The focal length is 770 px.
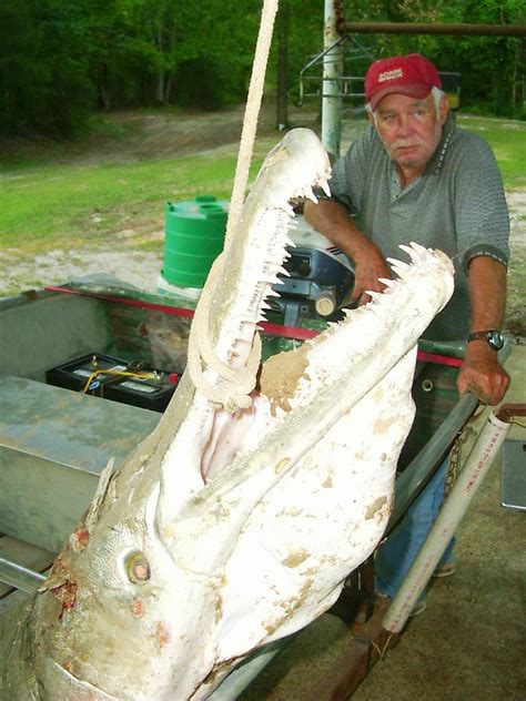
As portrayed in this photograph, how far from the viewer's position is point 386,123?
305cm

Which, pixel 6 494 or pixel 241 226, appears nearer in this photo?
pixel 241 226

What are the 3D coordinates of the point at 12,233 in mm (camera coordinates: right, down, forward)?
(-3534, -1653, 10852)

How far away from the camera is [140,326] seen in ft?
12.5

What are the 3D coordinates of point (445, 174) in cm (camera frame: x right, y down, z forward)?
(70, -68, 297)

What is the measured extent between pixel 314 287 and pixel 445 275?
2.58 meters

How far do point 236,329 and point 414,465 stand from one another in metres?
0.66

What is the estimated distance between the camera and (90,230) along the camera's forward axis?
11.2 meters

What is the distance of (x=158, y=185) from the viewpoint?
14.5 m

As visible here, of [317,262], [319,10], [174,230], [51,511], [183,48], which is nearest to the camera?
[51,511]

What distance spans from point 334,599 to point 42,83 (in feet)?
69.8

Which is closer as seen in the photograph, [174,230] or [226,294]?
[226,294]

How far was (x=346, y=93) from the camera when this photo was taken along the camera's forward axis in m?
7.54

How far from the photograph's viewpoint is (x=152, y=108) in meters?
28.4

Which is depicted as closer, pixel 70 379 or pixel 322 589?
pixel 322 589

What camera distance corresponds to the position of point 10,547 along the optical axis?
258 centimetres

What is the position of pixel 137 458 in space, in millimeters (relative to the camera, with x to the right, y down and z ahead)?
(-235, 202, 1436)

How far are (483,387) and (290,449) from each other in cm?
102

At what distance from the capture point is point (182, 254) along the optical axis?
200 inches

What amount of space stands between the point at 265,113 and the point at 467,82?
842 cm

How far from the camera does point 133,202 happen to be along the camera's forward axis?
13.1 metres

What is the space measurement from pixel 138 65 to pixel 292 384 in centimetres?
2838

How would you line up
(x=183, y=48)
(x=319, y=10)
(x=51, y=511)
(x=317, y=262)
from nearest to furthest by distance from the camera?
(x=51, y=511) → (x=317, y=262) → (x=319, y=10) → (x=183, y=48)
